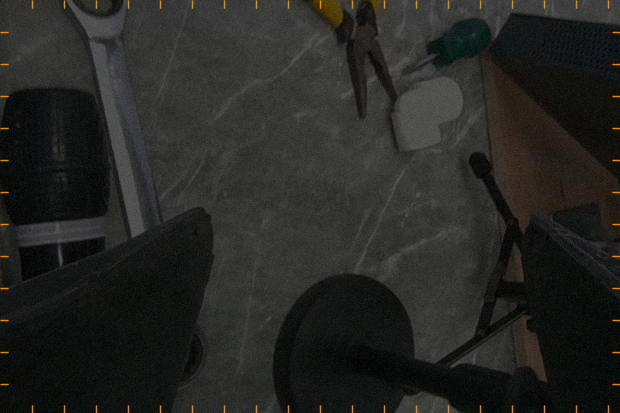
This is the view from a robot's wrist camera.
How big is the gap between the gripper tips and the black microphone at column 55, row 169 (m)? Looks like 0.164 m.
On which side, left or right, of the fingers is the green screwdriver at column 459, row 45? Right, that's it.
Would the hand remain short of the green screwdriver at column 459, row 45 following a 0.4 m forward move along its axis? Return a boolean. False
